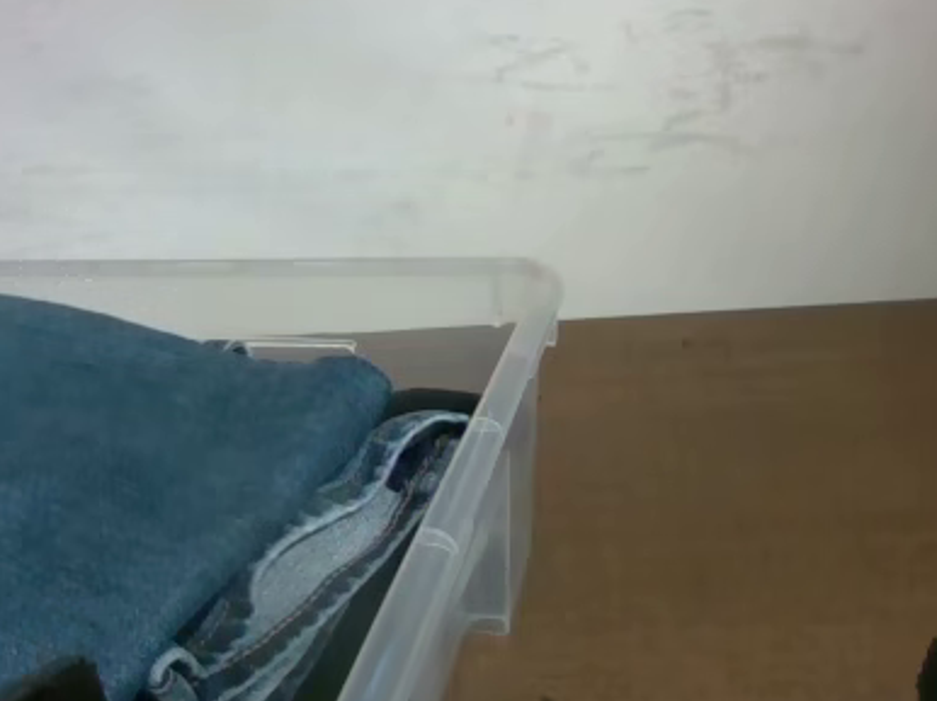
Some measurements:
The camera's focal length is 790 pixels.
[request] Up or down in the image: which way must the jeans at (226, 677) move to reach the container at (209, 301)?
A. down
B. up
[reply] B.
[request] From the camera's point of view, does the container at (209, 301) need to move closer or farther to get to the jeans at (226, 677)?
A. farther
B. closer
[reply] B.
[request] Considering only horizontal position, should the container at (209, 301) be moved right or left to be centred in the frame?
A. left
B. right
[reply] B.
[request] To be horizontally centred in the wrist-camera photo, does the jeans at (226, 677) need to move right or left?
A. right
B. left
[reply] A.
